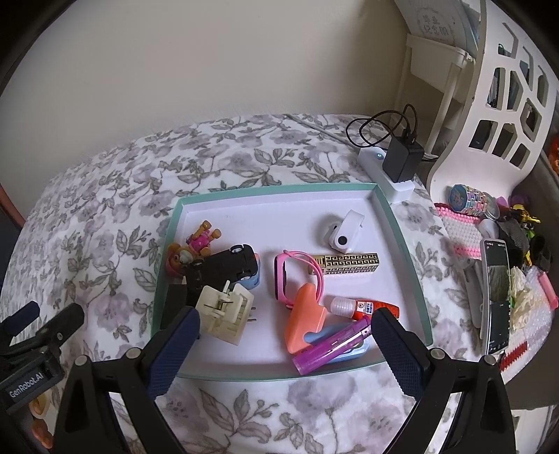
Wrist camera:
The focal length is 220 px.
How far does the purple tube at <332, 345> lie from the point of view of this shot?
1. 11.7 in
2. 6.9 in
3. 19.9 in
2
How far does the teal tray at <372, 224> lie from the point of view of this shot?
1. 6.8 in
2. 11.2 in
2
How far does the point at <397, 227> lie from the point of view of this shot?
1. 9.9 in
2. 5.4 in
1
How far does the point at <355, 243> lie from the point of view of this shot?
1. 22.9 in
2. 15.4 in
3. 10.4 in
3
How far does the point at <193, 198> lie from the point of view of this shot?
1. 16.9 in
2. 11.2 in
2
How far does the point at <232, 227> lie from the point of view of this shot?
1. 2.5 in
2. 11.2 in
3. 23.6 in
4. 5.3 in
2
